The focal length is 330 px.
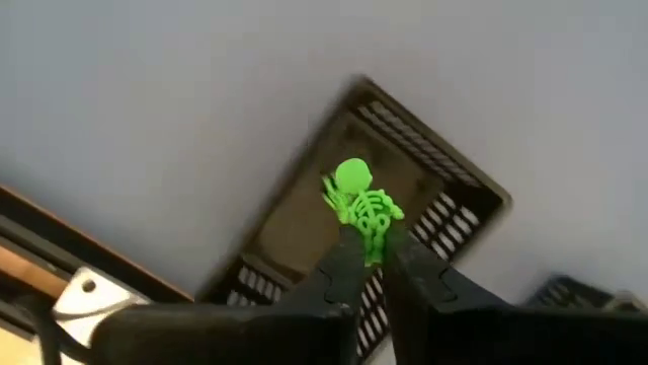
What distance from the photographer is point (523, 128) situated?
220mm

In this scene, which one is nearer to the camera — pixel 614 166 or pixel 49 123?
pixel 49 123

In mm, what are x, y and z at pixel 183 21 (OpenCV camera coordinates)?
(-81, -93, 185)

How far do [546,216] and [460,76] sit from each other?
12.3cm

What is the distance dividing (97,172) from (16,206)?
5.1 cm

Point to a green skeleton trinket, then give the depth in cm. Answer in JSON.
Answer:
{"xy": [362, 208], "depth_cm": 10.4}

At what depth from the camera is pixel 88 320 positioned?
0.663 ft

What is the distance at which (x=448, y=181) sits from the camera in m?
0.216

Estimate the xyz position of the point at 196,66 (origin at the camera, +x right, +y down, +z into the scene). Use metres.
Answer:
(-0.076, -0.070, 0.192)

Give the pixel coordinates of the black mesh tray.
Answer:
[461,177]

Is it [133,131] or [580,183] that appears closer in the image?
[133,131]

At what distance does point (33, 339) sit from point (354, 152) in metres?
0.233

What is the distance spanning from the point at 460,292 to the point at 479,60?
18.8 centimetres

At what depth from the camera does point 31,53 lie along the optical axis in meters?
0.181

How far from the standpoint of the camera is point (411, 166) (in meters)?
0.216

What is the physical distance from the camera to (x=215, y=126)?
0.659 feet

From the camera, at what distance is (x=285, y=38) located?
192mm

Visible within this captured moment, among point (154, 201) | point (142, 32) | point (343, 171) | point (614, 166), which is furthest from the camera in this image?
point (614, 166)

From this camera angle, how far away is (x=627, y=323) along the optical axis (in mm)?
33
